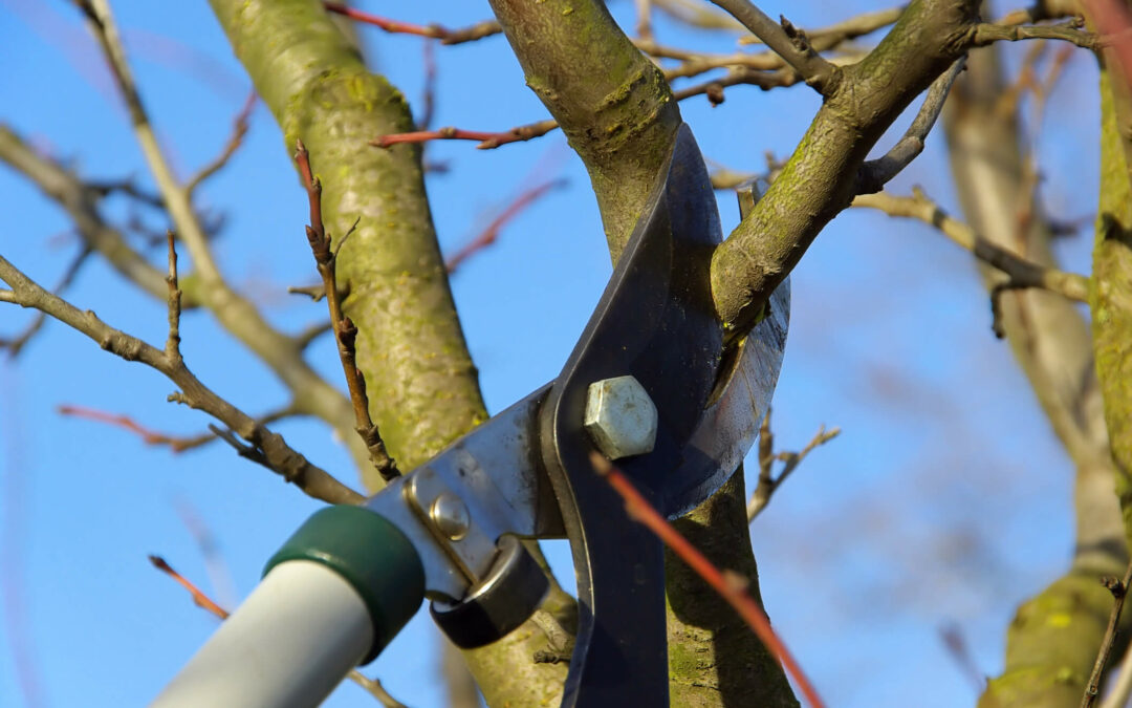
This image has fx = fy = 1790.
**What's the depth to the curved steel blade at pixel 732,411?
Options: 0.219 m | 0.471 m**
0.471 m

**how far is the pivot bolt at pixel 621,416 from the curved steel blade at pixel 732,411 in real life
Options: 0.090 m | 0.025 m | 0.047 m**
0.047 m

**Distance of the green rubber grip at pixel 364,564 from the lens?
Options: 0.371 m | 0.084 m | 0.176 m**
0.371 m

